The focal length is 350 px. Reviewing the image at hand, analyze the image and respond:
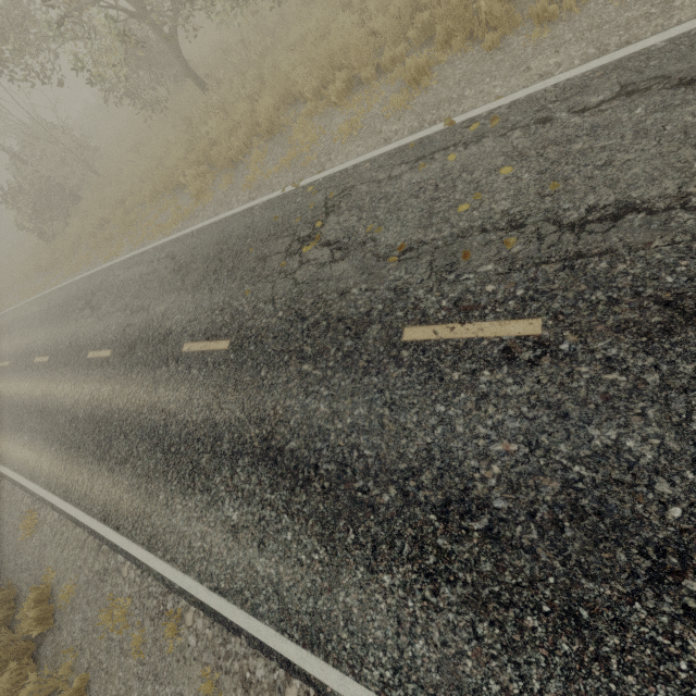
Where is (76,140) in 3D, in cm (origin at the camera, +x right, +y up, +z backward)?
(-1581, 1207, -2028)

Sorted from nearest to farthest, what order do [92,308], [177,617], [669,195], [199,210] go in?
[669,195], [177,617], [199,210], [92,308]

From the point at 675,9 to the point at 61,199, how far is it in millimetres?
24765

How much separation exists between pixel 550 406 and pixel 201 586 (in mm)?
4999

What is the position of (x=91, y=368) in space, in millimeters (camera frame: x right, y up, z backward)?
(-6997, -550, -9508)

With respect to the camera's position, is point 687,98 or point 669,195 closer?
point 669,195

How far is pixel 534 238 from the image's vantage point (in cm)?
383

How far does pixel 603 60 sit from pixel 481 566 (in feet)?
19.6

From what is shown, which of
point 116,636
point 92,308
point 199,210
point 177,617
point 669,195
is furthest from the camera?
point 92,308

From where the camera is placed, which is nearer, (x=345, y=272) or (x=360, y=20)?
(x=345, y=272)

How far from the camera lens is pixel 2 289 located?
2395 centimetres

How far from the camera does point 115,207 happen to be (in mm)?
14844

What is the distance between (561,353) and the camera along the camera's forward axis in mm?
3256

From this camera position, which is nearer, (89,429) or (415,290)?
(415,290)

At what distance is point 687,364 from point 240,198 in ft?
29.7

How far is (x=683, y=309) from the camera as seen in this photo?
9.43 ft

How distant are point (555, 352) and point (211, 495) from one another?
16.2 feet

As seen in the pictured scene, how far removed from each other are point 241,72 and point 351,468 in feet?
42.3

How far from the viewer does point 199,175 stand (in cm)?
1075

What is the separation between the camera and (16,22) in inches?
388

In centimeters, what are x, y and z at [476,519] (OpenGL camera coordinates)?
(118, -156, -318)

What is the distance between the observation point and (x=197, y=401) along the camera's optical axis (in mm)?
6223

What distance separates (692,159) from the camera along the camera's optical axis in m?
3.27
